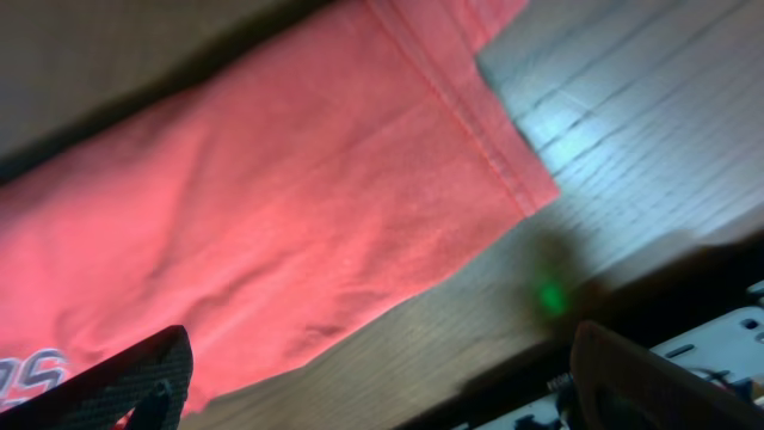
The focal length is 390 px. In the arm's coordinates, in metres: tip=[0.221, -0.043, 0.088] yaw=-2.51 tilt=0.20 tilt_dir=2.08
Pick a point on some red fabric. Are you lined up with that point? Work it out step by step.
Red fabric: pixel (301, 191)
Going straight down, the gripper lands at: (384, 173)
Error right in the image ≈ -0.038 m
Error up in the image ≈ -0.012 m
Image right, in the arm's axes = (cos(yaw), sin(yaw)) = (cos(-2.51), sin(-2.51)) = (-0.807, -0.590)
Image up, in the arm's axes = (-sin(yaw), cos(yaw)) = (0.590, -0.807)
Move = error right × image right + error up × image up = -0.038 × (-0.807, -0.590) + (-0.012) × (0.590, -0.807) = (0.024, 0.032) m
Target = tip + move = (0.221, -0.043) + (0.024, 0.032) = (0.245, -0.011) m
Length of the move = √(0.024² + 0.032²) = 0.040 m
Lined up (within 0.02 m)? 0.040 ≥ 0.02, so no
